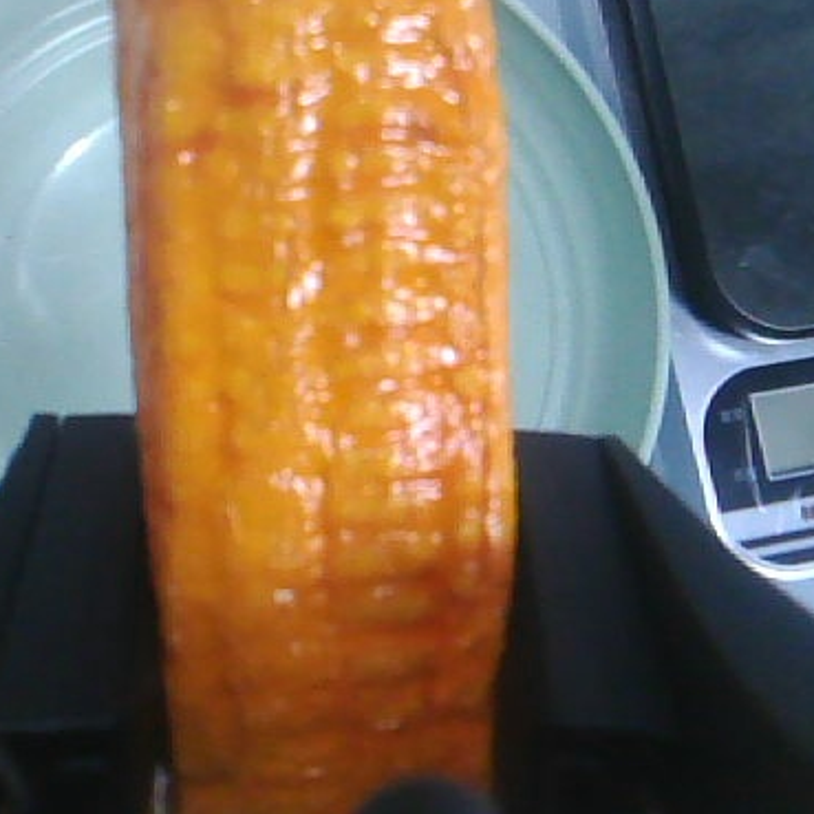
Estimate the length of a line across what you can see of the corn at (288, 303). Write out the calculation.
Actual span ≈ 3.2 cm
Opposite edges: (134, 312), (508, 291)
Span in the image = √((508 − 134)² + (312 − 291)²) = 375 px
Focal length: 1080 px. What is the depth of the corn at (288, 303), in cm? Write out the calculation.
Depth = focal length × actual span / span in the image = 1080 × 3.2 / 375 = 9.2 cm
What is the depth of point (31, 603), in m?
0.09
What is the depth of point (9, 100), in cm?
26.5
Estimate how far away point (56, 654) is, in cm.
8.1
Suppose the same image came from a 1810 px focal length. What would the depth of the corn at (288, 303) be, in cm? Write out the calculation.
Depth = focal length × actual span / span in the image = 1810 × 3.2 / 375 = 15.4 cm
